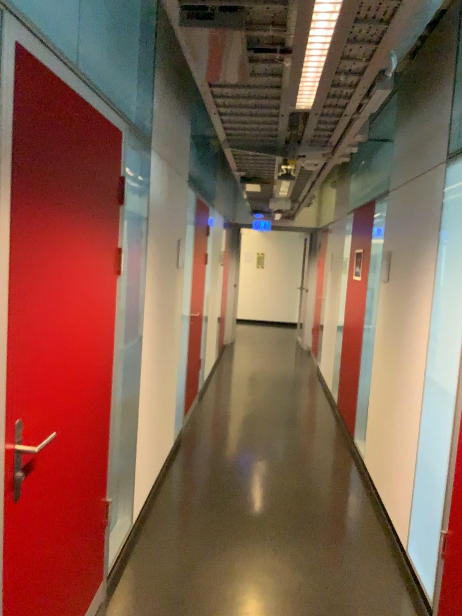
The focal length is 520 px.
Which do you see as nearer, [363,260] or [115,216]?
[115,216]

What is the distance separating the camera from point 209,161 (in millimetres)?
4238

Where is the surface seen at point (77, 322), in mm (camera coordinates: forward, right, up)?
(1811, -536, -74)

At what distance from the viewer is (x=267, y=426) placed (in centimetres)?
487

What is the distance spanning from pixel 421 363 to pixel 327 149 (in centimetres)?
143

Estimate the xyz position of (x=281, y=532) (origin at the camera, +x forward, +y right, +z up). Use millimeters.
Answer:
(3057, 304, -1362)

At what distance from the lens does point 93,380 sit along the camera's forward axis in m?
2.06

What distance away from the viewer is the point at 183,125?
334cm

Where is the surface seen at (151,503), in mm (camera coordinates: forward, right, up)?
(3289, -499, -1282)

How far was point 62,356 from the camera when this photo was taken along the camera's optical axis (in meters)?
1.69

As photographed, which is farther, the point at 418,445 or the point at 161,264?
the point at 161,264

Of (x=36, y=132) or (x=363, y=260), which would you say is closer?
(x=36, y=132)

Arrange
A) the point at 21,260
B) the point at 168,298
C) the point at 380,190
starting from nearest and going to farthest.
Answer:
1. the point at 21,260
2. the point at 168,298
3. the point at 380,190

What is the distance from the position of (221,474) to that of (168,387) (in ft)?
2.44

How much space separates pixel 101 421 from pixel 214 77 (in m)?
1.45

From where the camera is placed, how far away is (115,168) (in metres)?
2.12

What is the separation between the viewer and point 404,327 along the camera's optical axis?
305cm

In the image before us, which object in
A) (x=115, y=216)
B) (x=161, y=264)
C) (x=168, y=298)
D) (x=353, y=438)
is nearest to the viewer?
(x=115, y=216)

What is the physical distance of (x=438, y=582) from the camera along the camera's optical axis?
7.23 ft

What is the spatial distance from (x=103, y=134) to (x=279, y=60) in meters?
0.69

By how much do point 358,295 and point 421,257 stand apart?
1964mm

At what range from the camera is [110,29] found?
8.77 feet

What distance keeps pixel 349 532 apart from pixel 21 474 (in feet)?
7.48
